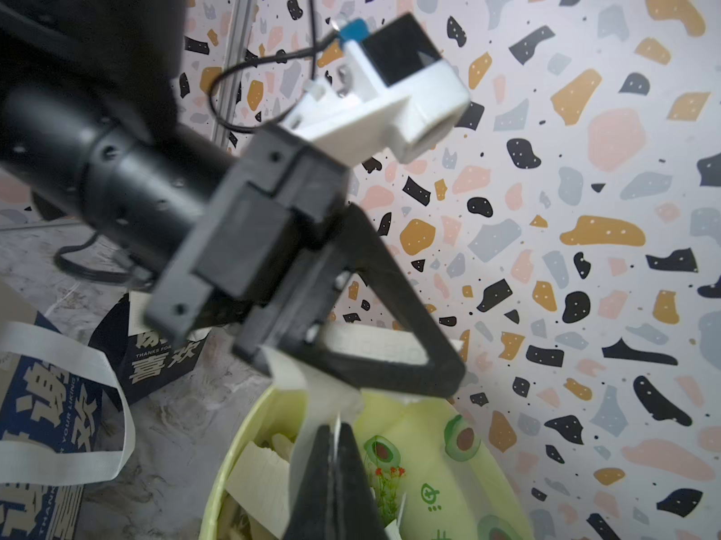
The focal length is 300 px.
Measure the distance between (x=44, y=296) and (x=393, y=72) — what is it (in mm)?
662

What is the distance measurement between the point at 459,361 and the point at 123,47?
150 mm

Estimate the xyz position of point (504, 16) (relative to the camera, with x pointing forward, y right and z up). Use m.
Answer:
(0.403, 0.183, 0.303)

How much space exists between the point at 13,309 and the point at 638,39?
659 millimetres

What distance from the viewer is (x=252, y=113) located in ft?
2.306

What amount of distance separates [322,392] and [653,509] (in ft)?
1.766

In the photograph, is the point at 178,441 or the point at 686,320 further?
the point at 178,441

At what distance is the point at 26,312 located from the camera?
0.834ft

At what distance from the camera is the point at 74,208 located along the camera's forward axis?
109mm

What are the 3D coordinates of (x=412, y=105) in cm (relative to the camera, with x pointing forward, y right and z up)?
(12.6, 2.1, 6.3)

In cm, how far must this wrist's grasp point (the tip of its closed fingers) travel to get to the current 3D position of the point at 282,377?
2.6

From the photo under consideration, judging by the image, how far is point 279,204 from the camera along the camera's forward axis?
0.283ft

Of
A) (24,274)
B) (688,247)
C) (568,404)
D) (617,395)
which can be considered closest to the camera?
(688,247)

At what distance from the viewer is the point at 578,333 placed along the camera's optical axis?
423 millimetres

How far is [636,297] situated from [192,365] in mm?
628

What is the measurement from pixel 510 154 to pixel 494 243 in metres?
0.115

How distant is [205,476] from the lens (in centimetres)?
41.7

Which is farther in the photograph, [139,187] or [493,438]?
[493,438]

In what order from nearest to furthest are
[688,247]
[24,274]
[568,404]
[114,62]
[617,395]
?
[114,62], [688,247], [617,395], [568,404], [24,274]

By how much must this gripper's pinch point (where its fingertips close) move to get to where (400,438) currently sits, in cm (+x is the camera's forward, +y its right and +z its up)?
(25.7, 5.2, -13.0)

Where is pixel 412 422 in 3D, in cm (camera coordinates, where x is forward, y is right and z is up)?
(34.0, 5.6, -15.7)

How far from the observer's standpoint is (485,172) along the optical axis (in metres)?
0.451

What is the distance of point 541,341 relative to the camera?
45.0cm

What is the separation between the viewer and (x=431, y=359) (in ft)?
0.400

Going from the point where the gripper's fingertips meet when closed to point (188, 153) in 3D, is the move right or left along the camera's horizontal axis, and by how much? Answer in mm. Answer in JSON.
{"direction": "left", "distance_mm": 58}

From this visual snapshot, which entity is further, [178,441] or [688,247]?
[178,441]

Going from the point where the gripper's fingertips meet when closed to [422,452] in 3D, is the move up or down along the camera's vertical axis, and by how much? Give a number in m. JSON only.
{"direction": "down", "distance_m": 0.134}
